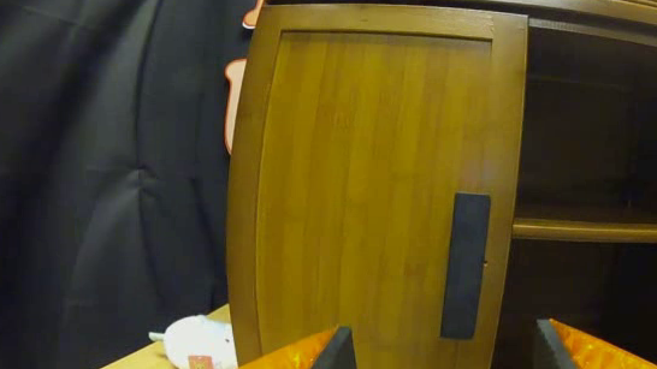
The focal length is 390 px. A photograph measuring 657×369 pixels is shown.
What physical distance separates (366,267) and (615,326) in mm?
556

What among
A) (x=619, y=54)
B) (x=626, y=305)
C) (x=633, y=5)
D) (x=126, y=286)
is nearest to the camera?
(x=633, y=5)

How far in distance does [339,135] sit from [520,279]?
51.5 centimetres

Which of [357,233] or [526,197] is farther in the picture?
[526,197]

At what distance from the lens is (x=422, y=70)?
12.73 inches

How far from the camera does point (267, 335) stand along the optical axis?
1.339ft

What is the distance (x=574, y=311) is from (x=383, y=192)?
0.569m

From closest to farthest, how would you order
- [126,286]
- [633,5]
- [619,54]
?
[633,5], [619,54], [126,286]

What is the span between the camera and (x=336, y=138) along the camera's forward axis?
1.173ft

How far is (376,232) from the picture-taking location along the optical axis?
35.3 cm

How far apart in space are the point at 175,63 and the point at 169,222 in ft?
1.645

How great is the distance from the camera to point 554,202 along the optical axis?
1.972ft

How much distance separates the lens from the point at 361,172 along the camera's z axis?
1.155 feet

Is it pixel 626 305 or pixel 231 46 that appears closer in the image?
pixel 626 305

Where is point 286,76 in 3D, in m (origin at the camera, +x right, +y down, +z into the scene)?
(-0.045, -0.119, 0.370)

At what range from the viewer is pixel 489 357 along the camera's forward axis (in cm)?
32.5

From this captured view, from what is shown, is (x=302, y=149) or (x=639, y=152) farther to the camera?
(x=639, y=152)

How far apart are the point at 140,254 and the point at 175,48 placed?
2.112 ft

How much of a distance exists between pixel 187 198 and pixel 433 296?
0.888 metres

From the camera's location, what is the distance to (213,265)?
1.106 meters

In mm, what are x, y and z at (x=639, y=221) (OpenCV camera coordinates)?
(349, 58, 334)

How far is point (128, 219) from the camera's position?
959mm

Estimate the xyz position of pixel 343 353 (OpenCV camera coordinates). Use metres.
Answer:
(0.002, 0.078, 0.143)
